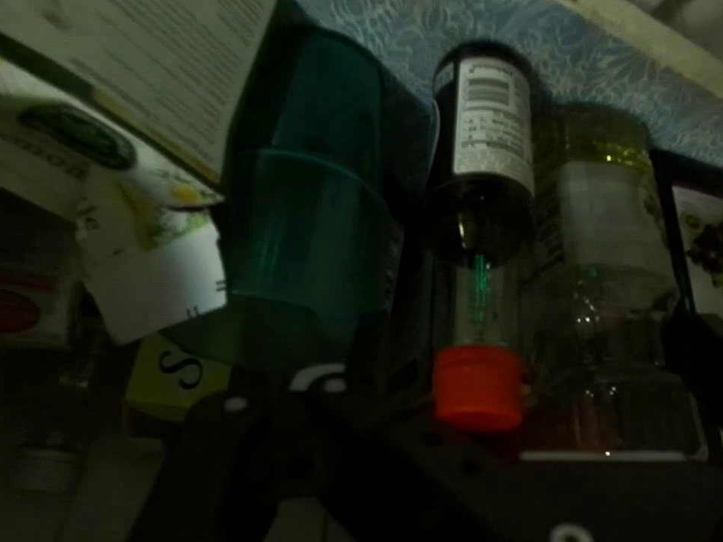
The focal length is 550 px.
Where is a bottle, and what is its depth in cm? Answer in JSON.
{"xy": [480, 174], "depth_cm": 21.2}
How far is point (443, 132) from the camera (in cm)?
22.8
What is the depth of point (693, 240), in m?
0.277
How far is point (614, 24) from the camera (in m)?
0.243
